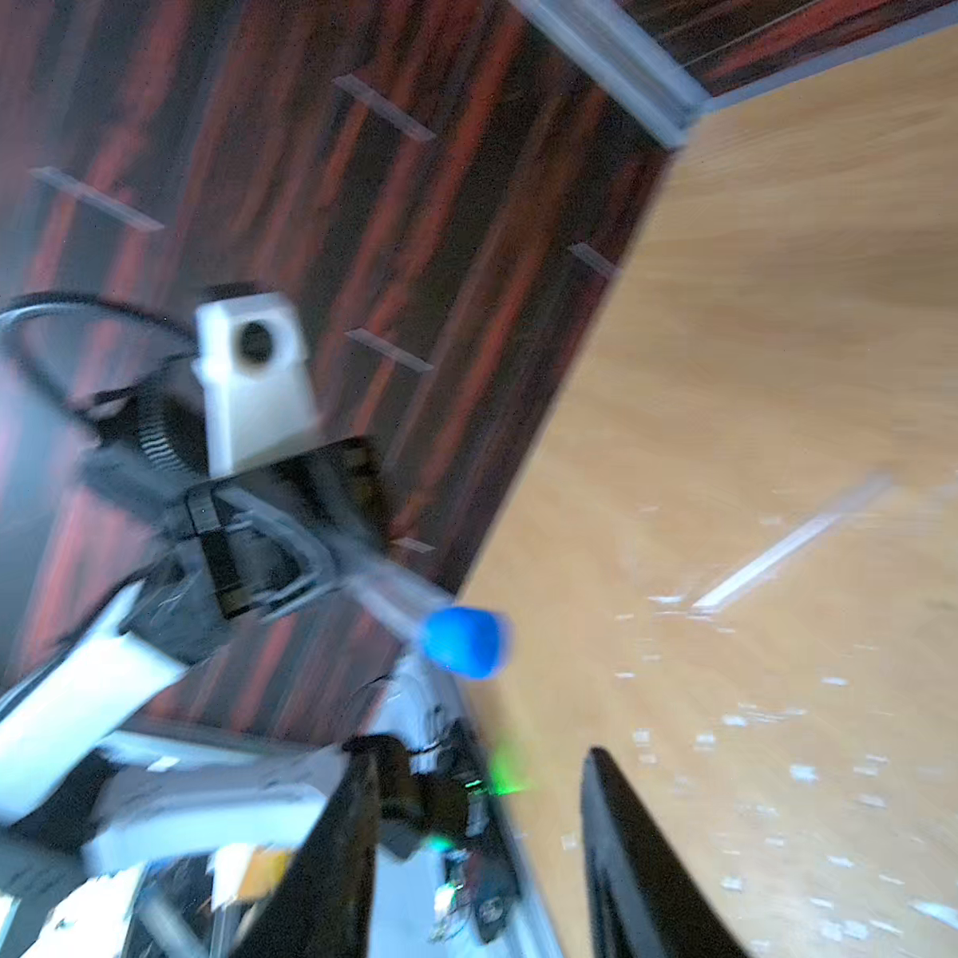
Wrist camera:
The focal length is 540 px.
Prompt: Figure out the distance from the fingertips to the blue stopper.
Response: about 4.5 cm

